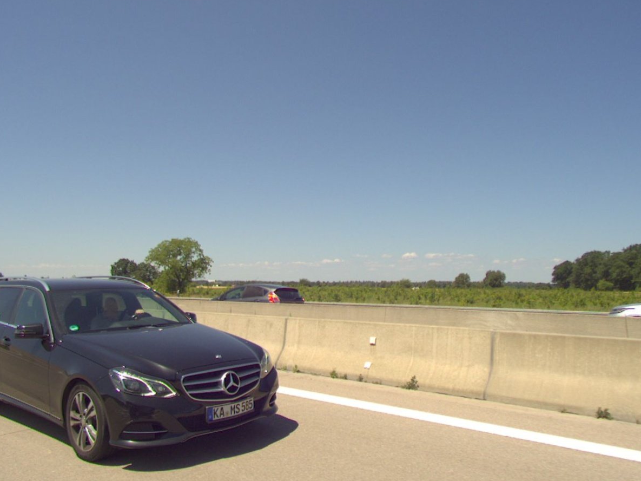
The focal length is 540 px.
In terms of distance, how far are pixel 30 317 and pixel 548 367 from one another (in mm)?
6564

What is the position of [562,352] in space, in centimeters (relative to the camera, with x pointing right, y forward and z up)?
(274, 617, -124)

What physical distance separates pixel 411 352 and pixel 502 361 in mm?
1249

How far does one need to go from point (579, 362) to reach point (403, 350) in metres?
2.22

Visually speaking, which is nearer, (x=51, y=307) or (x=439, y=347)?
(x=439, y=347)

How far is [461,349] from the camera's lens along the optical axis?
688 cm

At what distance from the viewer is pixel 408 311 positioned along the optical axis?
394 inches

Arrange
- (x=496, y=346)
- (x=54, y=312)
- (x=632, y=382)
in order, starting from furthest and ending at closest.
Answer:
(x=54, y=312)
(x=496, y=346)
(x=632, y=382)

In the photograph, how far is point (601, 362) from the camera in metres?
5.87

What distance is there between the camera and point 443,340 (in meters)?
7.08

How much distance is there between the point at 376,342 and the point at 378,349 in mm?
111

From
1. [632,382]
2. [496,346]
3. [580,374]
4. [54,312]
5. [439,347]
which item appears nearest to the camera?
[632,382]

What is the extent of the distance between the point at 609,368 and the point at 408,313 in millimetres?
4398

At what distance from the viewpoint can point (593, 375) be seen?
233 inches

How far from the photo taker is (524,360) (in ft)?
20.8

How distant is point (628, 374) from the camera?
572 centimetres

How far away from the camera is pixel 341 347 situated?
8.06 metres

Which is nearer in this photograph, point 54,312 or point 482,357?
point 482,357

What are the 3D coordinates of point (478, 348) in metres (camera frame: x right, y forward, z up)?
(1.97, 6.76, -1.31)

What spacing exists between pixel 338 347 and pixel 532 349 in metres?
2.80

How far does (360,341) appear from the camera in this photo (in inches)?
311

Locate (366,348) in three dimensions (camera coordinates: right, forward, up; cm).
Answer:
(66, 775, -152)
